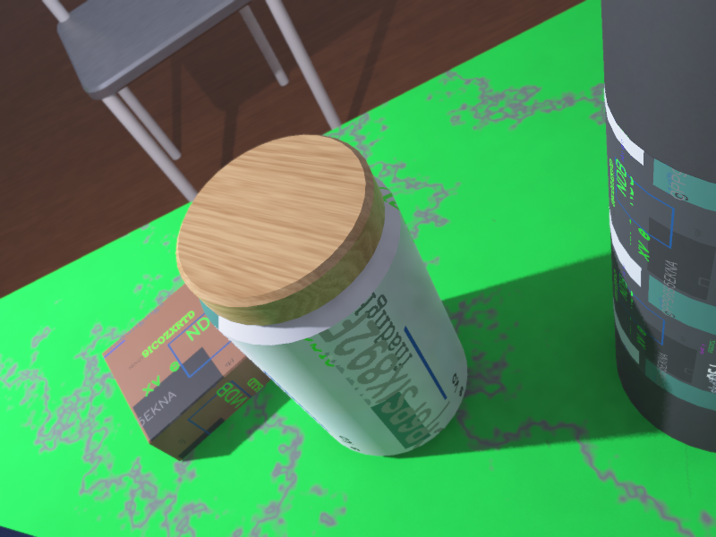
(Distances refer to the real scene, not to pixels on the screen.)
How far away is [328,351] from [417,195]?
18.3cm

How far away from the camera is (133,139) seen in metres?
1.898

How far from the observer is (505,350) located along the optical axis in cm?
28.2

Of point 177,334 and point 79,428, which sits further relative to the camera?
point 79,428

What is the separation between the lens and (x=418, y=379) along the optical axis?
0.229 metres

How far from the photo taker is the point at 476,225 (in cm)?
32.9

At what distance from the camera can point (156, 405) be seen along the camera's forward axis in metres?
0.299

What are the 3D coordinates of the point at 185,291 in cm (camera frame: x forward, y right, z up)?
(33.7, -9.5, -1.3)

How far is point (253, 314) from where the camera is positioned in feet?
0.586

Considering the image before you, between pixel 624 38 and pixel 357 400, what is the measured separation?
0.483 ft

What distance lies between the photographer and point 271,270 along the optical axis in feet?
0.581

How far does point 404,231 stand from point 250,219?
0.050 metres

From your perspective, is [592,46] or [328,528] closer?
[328,528]

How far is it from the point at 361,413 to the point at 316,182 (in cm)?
9.1

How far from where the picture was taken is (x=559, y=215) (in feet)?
1.029

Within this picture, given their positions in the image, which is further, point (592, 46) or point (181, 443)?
point (592, 46)

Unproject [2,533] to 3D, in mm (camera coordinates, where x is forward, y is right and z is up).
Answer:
(270, -158, -118)

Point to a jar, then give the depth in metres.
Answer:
(326,292), 0.177 metres
